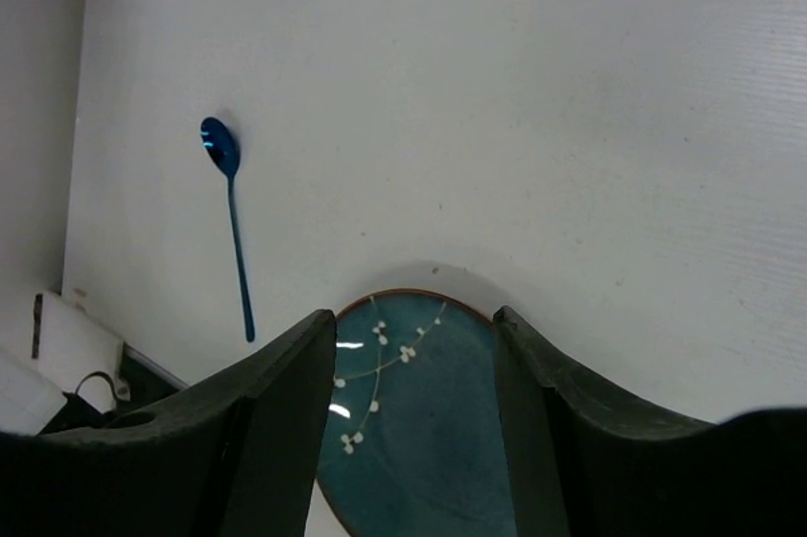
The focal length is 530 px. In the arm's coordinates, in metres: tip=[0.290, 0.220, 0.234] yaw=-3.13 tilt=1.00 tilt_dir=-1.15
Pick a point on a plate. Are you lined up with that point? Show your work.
Plate: at (412, 462)
Where the gripper would land if it went straight down: (602, 279)
Gap right in the picture ≈ -0.142 m
Gap up in the picture ≈ -0.139 m
Picture right, in the arm's axes = (cos(yaw), sin(yaw)) = (cos(-3.13), sin(-3.13)) = (-1.000, -0.012)
Picture up, in the arm's axes = (-sin(yaw), cos(yaw)) = (0.012, -1.000)
Move = gap right × picture right + gap up × picture up = -0.142 × (-1.000, -0.012) + (-0.139) × (0.012, -1.000) = (0.140, 0.141) m
Target = tip + move = (0.290, 0.220) + (0.140, 0.141) = (0.430, 0.361) m
Distance to move = √(0.140² + 0.141²) = 0.199 m
Lined up (within 0.02 m)? 0.199 ≥ 0.02, so no
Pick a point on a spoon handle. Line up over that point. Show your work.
Spoon handle: at (239, 257)
Where the gripper would land if it went straight down: (602, 279)
Gap right in the picture ≈ -0.334 m
Gap up in the picture ≈ 0.015 m
Picture right, in the arm's axes = (cos(yaw), sin(yaw)) = (cos(-3.13), sin(-3.13)) = (-1.000, -0.012)
Picture up, in the arm's axes = (-sin(yaw), cos(yaw)) = (0.012, -1.000)
Move = gap right × picture right + gap up × picture up = -0.334 × (-1.000, -0.012) + 0.015 × (0.012, -1.000) = (0.334, -0.011) m
Target = tip + move = (0.290, 0.220) + (0.334, -0.011) = (0.624, 0.209) m
Distance to move = √(0.334² + (-0.011)²) = 0.334 m
Lined up before the move (within 0.02 m)? 0.334 ≥ 0.02, so no
